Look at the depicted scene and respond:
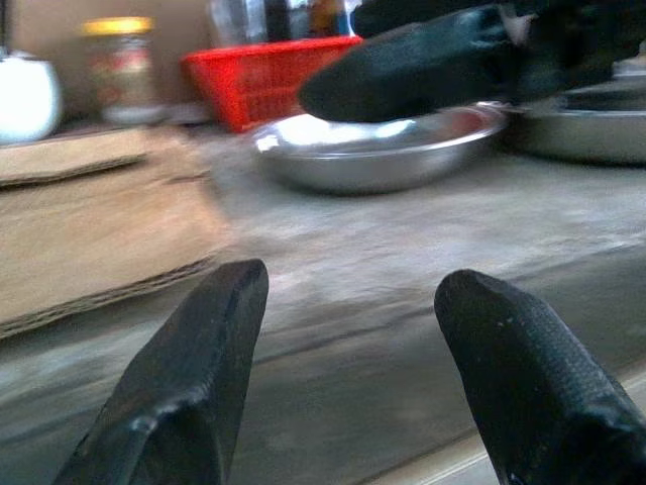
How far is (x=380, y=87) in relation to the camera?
0.391 ft

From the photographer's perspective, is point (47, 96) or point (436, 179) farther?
point (47, 96)

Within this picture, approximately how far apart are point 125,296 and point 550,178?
0.722 feet

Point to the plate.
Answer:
[385, 152]

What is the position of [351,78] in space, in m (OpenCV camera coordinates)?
(0.008, -0.048, 0.121)

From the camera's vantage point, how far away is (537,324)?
0.221 ft

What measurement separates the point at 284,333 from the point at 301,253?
4.9cm

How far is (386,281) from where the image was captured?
149 mm

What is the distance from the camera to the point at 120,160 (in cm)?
30.5

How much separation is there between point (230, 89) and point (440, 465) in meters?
0.36

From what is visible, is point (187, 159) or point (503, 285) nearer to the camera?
point (503, 285)

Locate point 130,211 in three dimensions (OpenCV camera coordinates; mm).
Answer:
(-106, -16, 223)

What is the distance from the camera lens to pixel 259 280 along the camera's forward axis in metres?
0.10

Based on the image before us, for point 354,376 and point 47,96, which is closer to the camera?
point 354,376

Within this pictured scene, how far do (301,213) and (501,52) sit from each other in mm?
123

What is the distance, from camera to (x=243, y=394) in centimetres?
7.8

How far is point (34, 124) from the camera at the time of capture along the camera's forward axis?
1.507ft

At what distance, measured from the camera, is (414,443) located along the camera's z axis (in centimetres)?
17.2
